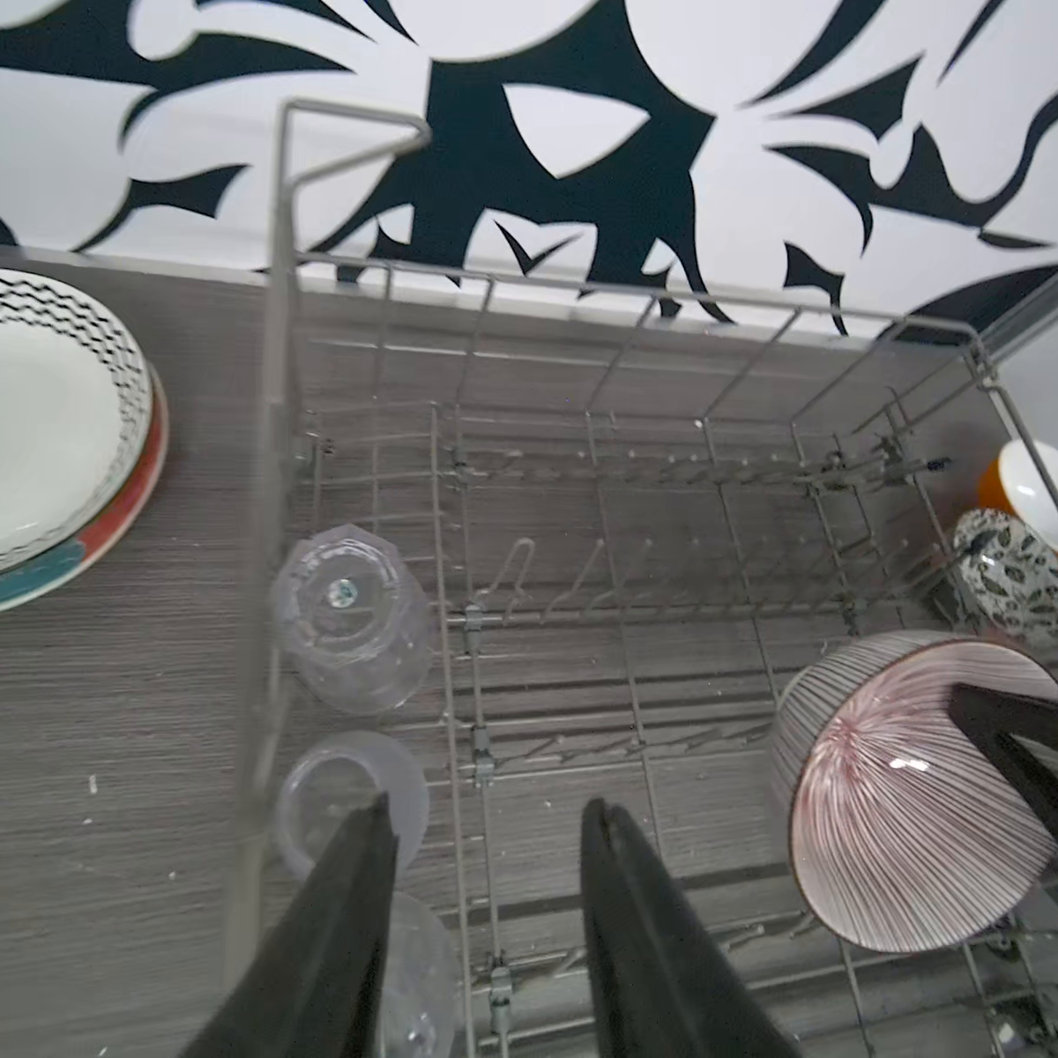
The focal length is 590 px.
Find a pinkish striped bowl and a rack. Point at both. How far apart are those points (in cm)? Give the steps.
Pinkish striped bowl: at (922, 846), depth ≈ 24.1 cm
Rack: at (664, 504), depth ≈ 51.1 cm
Offset in the image plane ≈ 13.5 cm
Depth offset = 51.1 − 24.1 = 27.0 cm
Total distance = √(offset in the image plane² + depth offset²) = √(13.5² + 27.0²) = 30.2 cm
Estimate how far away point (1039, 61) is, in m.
0.46
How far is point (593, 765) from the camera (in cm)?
40.3
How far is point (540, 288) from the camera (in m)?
0.59
